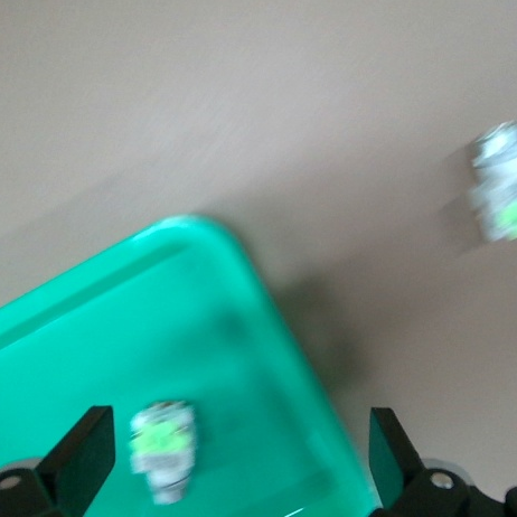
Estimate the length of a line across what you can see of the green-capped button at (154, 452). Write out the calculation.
Physical span ≈ 4.3 cm
Edge pixels: (131, 452), (195, 452)
Span in pixels = 195 - 131 = 64 px
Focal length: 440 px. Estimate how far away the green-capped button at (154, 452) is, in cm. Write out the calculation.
Distance from the camera = focal length × physical span / span in pixels = 440 × 4.3 / 64 = 29.6 cm
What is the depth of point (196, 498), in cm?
32.8
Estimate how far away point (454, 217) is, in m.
0.285
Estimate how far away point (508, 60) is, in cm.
26.4
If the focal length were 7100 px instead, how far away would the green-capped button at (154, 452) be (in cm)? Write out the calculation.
Distance from the camera = focal length × physical span / span in pixels = 7100 × 4.3 / 64 = 477.0 cm
